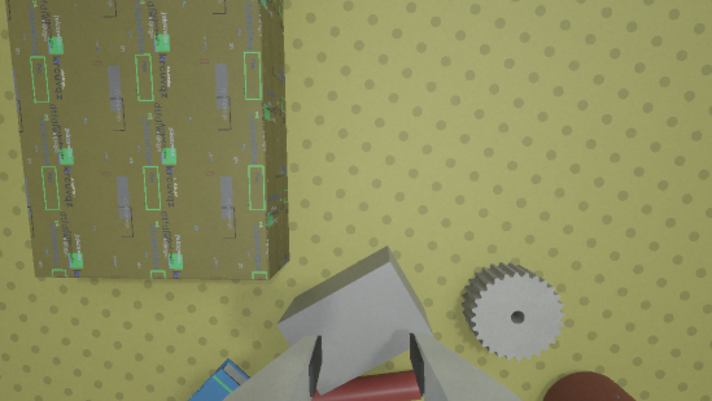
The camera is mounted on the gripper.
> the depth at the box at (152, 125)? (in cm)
17.1
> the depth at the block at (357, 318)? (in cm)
17.4
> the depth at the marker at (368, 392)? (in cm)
20.2
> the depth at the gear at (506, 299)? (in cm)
18.5
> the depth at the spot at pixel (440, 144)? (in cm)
20.4
